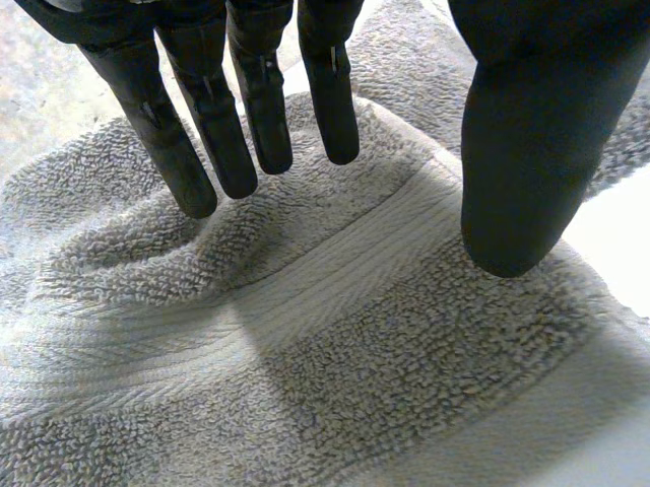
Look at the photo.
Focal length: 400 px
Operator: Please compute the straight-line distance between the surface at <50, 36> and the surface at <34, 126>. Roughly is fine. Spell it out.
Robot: thirteen centimetres
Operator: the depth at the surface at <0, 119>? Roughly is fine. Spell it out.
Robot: fifty-five centimetres
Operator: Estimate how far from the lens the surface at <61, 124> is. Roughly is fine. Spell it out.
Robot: fifty-eight centimetres
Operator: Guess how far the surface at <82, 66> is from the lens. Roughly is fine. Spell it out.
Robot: fifty-seven centimetres
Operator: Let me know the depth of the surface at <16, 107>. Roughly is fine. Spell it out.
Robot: fifty-five centimetres
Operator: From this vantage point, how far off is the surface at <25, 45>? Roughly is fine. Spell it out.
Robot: fifty-three centimetres
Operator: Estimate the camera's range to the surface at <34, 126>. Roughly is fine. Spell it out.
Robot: fifty-seven centimetres
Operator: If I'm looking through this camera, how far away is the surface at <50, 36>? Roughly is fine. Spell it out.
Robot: fifty-four centimetres
